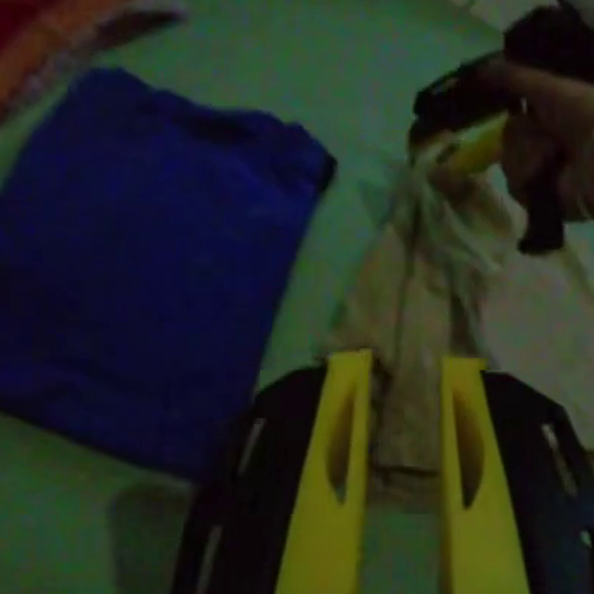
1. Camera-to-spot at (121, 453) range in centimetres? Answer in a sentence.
Its depth is about 35.6 centimetres.
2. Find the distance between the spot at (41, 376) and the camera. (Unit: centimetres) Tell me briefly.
Looks like 37.0 centimetres.
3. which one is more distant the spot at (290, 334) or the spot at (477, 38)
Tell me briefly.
Looks like the spot at (477, 38).
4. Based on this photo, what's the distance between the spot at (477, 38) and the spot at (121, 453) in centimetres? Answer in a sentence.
It's about 183.2 centimetres.
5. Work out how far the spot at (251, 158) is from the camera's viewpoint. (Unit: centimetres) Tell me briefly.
Approximately 58.7 centimetres.
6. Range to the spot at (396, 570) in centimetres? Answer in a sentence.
It's about 35.9 centimetres away.
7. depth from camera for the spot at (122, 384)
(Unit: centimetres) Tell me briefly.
38.4 centimetres.
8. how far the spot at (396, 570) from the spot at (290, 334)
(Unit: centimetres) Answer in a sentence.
I'd say 28.2 centimetres.
